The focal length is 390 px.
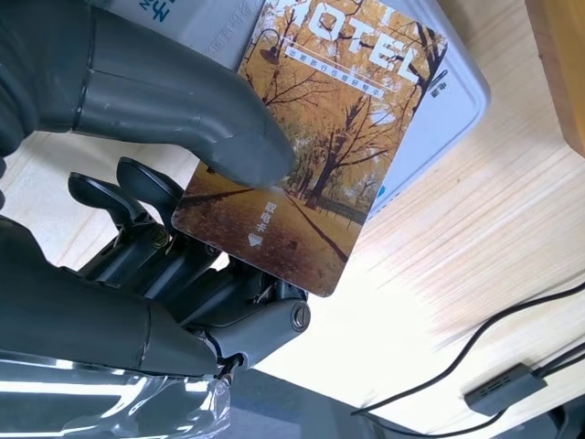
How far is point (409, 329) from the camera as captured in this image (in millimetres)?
328

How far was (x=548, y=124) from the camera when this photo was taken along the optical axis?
0.742 ft

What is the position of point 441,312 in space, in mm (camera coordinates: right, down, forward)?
(121, 75, 323)

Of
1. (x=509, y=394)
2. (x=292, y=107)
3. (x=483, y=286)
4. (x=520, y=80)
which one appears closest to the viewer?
(x=292, y=107)

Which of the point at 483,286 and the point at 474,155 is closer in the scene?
the point at 474,155

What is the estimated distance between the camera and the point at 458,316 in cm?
33.3

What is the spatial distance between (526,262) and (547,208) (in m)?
0.052

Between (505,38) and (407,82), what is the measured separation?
89 mm

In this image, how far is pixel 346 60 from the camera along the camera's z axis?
0.444 feet

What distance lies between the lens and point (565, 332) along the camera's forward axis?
40.4 cm

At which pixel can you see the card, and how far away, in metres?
[318,155], 0.132 metres

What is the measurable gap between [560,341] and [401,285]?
0.246 m

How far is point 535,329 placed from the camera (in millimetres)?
387

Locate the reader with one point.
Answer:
(437, 101)

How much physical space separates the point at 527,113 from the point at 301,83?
15.1cm

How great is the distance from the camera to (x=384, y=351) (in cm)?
34.2

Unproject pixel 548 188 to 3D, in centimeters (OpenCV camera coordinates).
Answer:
(16.5, -2.0, 26.0)

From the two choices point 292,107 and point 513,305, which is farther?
point 513,305

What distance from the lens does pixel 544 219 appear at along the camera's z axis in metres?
0.280
